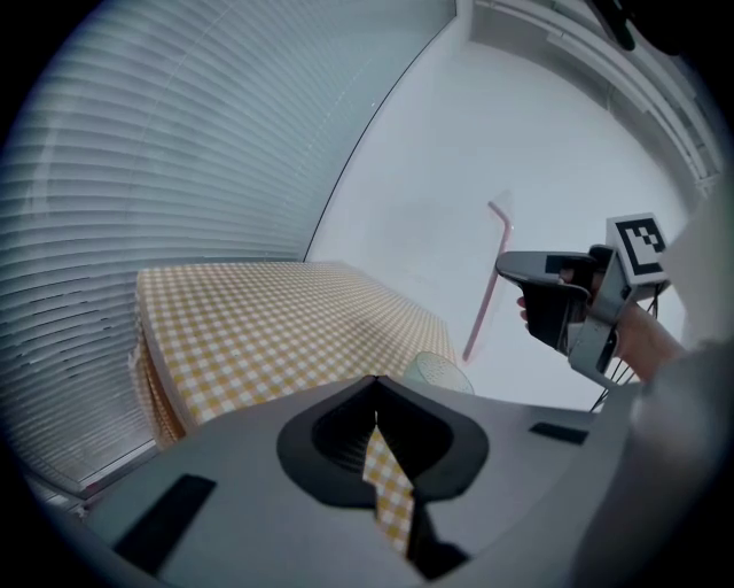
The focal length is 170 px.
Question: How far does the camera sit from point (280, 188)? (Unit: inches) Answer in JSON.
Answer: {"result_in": 15.0}

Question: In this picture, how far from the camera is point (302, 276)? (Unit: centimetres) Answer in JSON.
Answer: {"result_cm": 47.9}

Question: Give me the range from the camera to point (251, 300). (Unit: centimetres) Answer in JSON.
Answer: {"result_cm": 27.7}

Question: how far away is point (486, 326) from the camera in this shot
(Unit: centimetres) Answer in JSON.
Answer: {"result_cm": 67.5}

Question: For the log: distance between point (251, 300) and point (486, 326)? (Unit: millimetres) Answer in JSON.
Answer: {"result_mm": 845}

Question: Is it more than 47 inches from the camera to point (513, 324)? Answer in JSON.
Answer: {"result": false}

